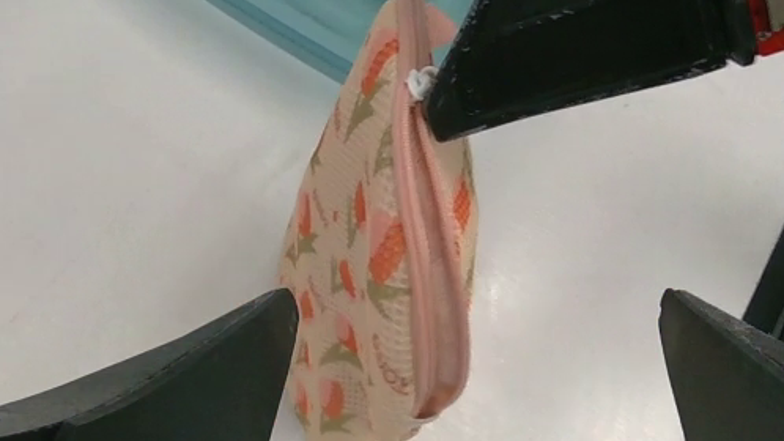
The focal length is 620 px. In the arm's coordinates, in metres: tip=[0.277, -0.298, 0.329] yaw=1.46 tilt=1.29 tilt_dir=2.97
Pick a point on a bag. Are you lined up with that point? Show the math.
Bag: pixel (378, 254)
Spot straight below the gripper: (449, 341)
Offset right in the picture ≈ -0.023 m
Offset up in the picture ≈ 0.026 m
Picture right, in the arm's axes = (cos(yaw), sin(yaw)) = (cos(1.46), sin(1.46)) = (0.111, 0.994)
Picture up, in the arm's axes = (-sin(yaw), cos(yaw)) = (-0.994, 0.111)
Move = offset right × picture right + offset up × picture up = -0.023 × (0.111, 0.994) + 0.026 × (-0.994, 0.111) = (-0.028, -0.020) m
Goal = tip + move = (0.277, -0.298) + (-0.028, -0.020) = (0.249, -0.318) m
Length of the move = √((-0.028)² + (-0.020)²) = 0.034 m
Lined up (within 0.02 m)? 0.034 ≥ 0.02, so no
